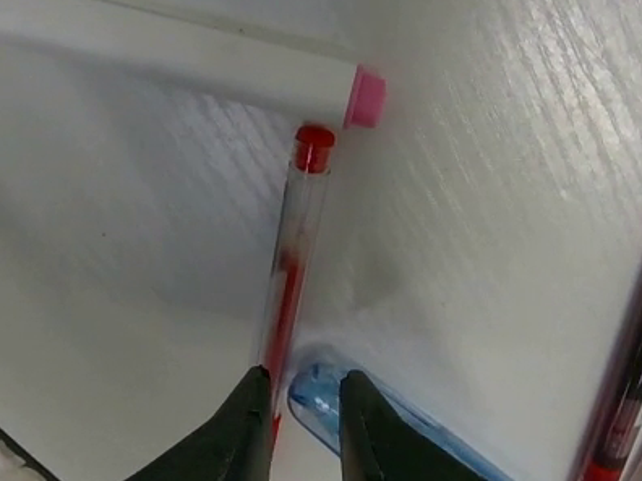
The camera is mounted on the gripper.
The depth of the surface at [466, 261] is 6 inches.
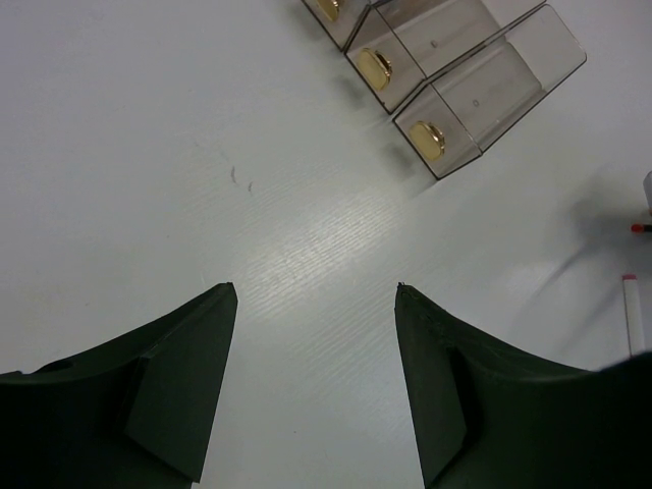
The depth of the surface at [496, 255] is 16 inches.
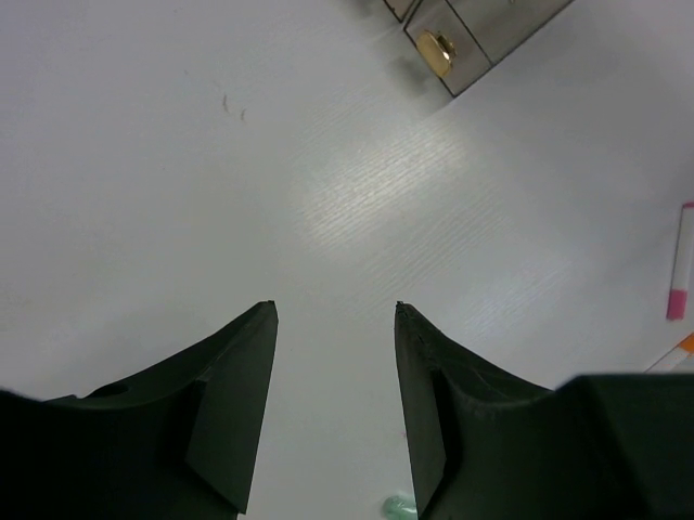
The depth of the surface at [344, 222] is 14 inches.
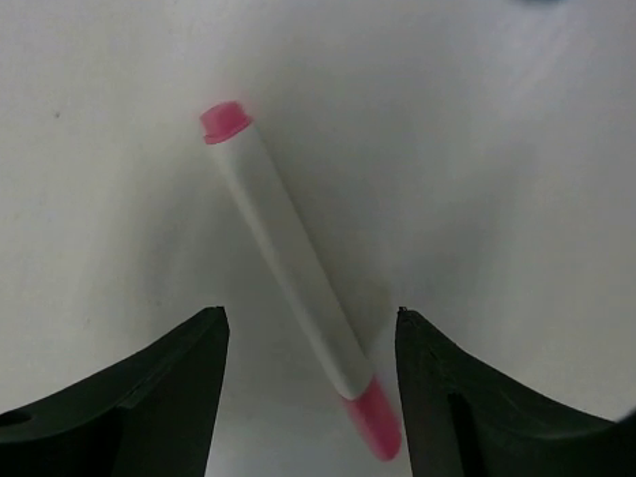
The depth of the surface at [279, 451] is 7 inches.
